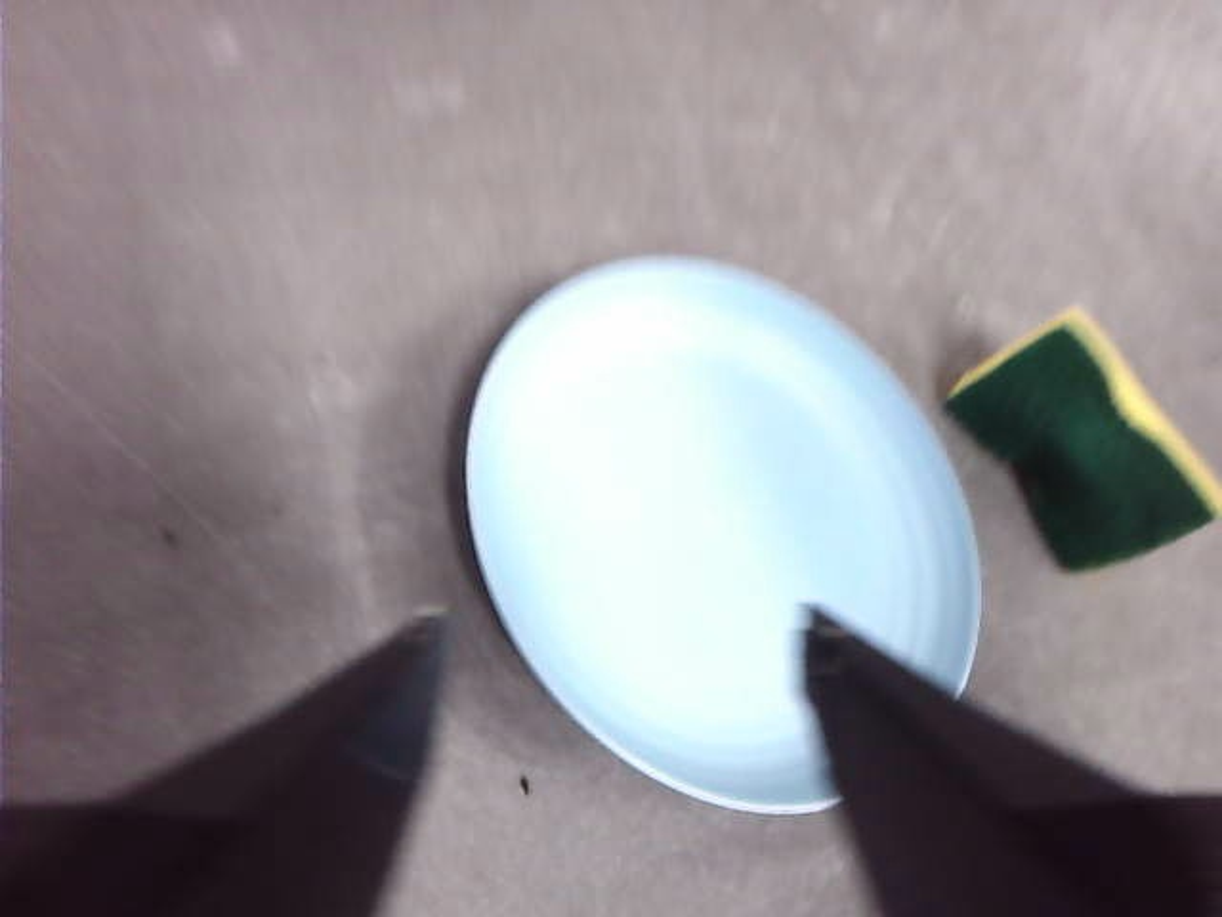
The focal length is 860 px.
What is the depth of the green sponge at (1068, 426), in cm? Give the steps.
Physical size ≈ 9.9 cm
Endpoints: (1010, 346), (1156, 545)
Size in pixels = √((1156 − 1010)² + (545 − 346)²) = 247 px
Distance from the camera = focal length × physical size ÷ size in pixels = 860 × 9.9 ÷ 247 = 34.5 cm
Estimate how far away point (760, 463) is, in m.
0.336
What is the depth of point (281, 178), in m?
0.310
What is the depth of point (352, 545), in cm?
26.3
